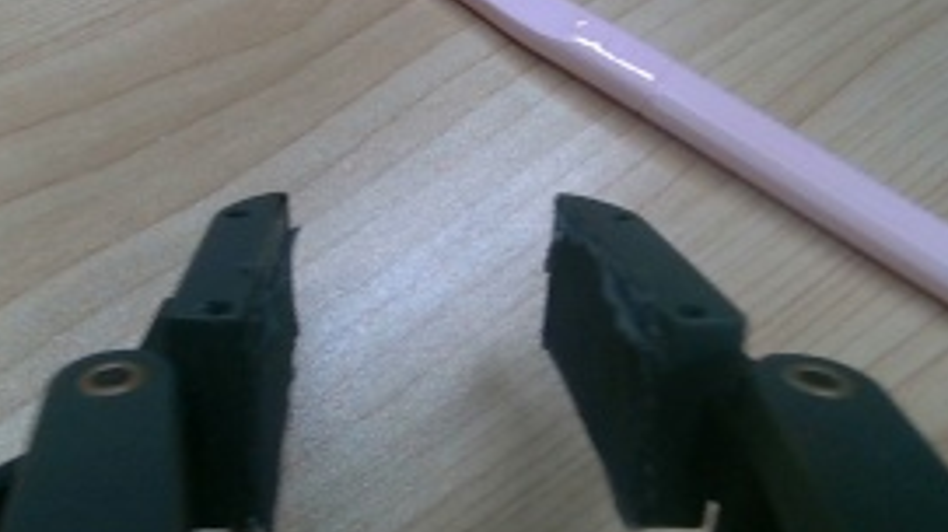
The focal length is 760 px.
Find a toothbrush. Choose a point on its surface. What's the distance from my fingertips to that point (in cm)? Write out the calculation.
Where the fingertips would meet: pixel (442, 283), depth ~ 11.2 cm
Toothbrush: pixel (834, 194), depth ~ 13.7 cm
Ahead = object depth - fingertip depth = 13.7 - 11.2 = 2.5 cm
Right of the fingertips ~ 7.4 cm
Down from the fingertips ~ -1.6 cm
Total distance = sqrt(ahead**2 + right**2 + down**2) = sqrt(2.5**2 + 7.4**2 + (-1.6)**2) = 8.0 cm
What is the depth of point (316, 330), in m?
0.119
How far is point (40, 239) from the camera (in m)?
0.120
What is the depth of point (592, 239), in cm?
9.0
